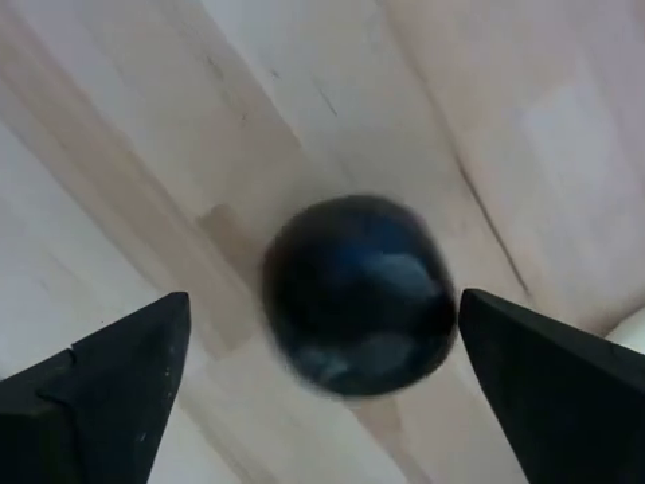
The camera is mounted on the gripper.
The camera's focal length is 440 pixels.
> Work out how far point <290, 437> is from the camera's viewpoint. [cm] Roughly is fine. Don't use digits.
eighteen centimetres
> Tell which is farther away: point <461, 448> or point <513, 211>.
point <461, 448>
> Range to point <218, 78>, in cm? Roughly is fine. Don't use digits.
thirteen centimetres
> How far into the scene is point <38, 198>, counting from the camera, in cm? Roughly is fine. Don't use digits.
thirteen centimetres
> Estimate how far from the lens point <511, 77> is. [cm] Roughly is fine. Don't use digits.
fourteen centimetres
